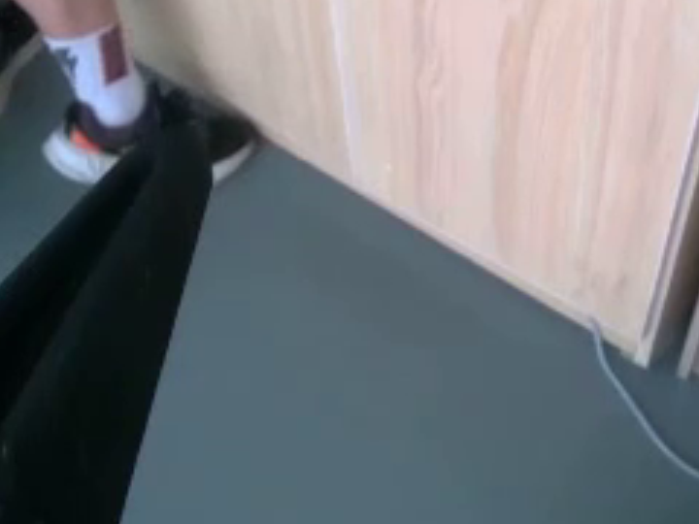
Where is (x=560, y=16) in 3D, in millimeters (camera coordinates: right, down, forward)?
(182, -214, 815)

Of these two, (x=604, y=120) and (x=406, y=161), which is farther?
(x=406, y=161)

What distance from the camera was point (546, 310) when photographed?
1.164 m

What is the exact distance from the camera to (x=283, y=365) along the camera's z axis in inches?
45.48

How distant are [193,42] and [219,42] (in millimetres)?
59

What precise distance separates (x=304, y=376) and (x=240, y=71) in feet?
1.264

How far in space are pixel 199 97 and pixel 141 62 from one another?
11.0cm

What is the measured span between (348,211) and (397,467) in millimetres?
356

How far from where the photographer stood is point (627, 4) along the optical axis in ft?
2.495

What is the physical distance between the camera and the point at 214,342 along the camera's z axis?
117.9cm

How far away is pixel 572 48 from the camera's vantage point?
831 millimetres

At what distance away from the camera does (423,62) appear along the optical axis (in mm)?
976

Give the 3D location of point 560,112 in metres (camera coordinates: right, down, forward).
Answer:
(0.198, -0.142, 0.893)

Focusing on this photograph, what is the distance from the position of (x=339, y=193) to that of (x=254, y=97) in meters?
0.166

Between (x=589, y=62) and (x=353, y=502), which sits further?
(x=353, y=502)

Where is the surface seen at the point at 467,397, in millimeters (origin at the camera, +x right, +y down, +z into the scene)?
(134, 153, 1109)

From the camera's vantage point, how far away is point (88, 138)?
1202 mm

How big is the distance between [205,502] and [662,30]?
67.4 cm

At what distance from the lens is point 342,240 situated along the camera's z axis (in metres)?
1.246

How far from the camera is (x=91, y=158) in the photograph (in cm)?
122.0
